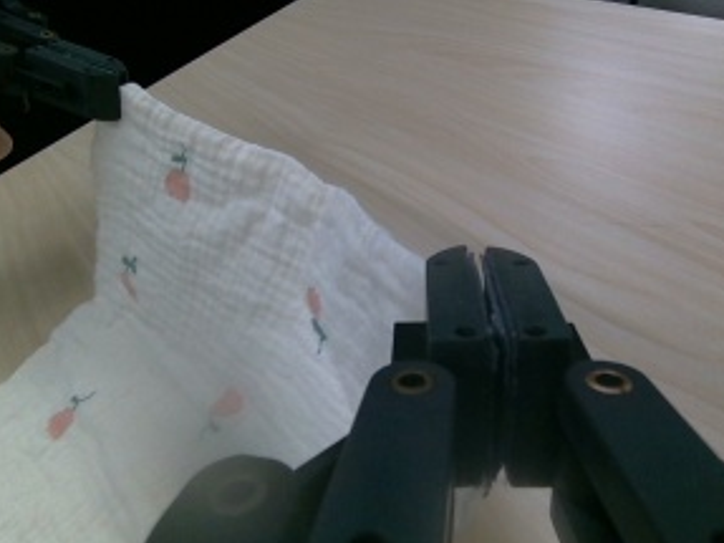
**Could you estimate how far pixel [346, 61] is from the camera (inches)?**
18.4 inches or so.

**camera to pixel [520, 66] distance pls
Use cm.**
37.4 centimetres or so.

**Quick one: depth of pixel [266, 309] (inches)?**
Depth: 9.9 inches.

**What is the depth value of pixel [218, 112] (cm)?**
It's about 48.2 centimetres away.

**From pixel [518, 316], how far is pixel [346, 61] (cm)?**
They're about 42.8 centimetres apart.

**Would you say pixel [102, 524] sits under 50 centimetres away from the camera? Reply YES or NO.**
YES

